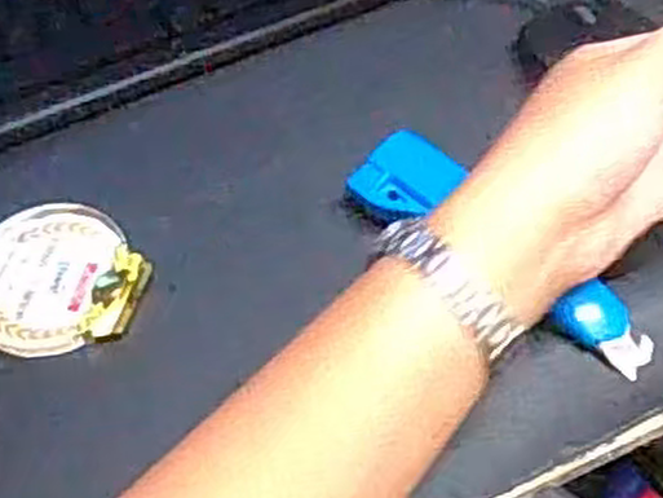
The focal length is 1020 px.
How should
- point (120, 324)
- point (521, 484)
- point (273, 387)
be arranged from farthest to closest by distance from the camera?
point (120, 324) > point (521, 484) > point (273, 387)

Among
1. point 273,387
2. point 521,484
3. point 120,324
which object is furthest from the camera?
point 120,324

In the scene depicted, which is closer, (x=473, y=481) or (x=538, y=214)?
(x=538, y=214)

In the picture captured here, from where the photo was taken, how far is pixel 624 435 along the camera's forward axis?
0.396 meters

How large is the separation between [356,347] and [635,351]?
0.153m

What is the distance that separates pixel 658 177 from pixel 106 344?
0.753ft

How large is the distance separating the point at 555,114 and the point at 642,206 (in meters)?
0.065

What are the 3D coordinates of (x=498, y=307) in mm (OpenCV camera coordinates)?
(51, 18, 313)

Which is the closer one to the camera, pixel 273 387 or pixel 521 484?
pixel 273 387

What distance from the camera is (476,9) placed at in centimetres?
50.3

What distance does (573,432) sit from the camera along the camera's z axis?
397 mm

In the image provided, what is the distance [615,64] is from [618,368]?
0.132m

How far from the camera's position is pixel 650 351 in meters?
0.406

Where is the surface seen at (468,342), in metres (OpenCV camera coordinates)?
(0.042, 0.029, 0.314)

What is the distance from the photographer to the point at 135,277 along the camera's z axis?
1.433ft

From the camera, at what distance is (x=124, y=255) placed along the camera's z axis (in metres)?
0.442

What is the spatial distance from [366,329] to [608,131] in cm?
10.3

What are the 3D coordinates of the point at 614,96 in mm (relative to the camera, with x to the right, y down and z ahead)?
(93, -50, 329)

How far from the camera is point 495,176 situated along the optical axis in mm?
323

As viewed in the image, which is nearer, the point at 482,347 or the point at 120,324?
the point at 482,347

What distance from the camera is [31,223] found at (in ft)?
1.503

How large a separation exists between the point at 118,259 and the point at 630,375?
0.218 m

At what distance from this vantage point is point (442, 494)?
0.390 metres
